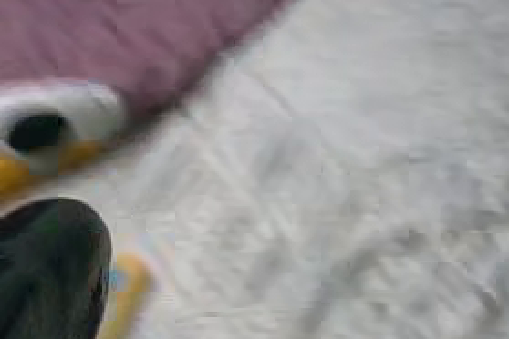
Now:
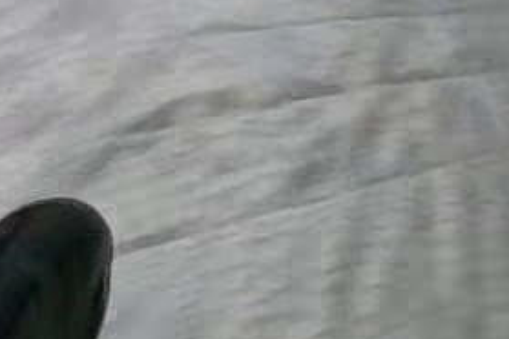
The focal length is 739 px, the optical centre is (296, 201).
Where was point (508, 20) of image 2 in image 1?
out of view
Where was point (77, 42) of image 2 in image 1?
[283, 190]
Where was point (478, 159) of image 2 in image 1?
out of view
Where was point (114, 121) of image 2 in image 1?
[325, 267]
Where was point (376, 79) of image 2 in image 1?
out of view
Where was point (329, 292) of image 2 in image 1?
out of view
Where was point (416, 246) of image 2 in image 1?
out of view
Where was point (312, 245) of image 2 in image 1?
out of view
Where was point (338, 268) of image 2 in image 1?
out of view
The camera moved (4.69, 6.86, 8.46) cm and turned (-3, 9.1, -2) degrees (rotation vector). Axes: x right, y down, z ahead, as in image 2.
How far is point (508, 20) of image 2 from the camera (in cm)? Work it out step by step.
Same point in image 1: out of view, so can't triangulate
Depth by eye: about 75.3 cm
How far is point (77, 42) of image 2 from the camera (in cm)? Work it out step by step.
Same point in image 1: (283, 190)
Lens distortion: small
Without the rotation = (283, 190) rotated by (3, -9.1, 2) degrees = (165, 148)
Shift in y = 148 - 42 = 106 px
Pixels from centre = 148 - 201 = -53 px
Depth = (focal length * move down - pixels from centre * move ahead) / shift = (739 * 6.86 - (-53) * 8.46) / 106 = (5069.54 - (-448.38)) / 106 = 5517.92 / 106 = 52.1 cm
